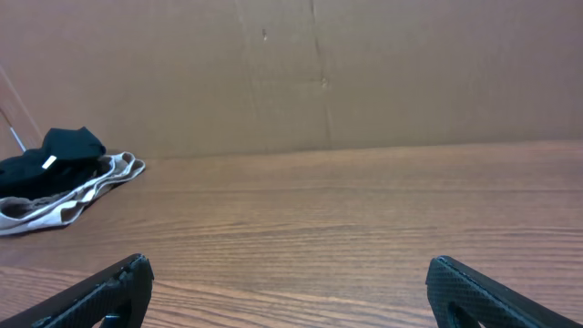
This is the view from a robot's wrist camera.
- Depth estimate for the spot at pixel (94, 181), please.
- approx. 0.609 m
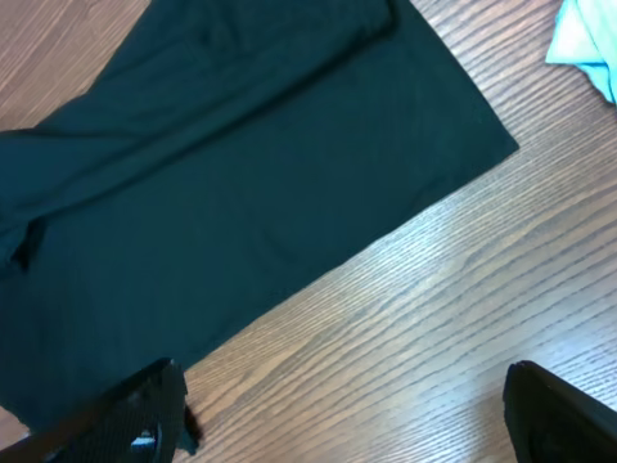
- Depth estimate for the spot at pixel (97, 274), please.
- approx. 0.443 m
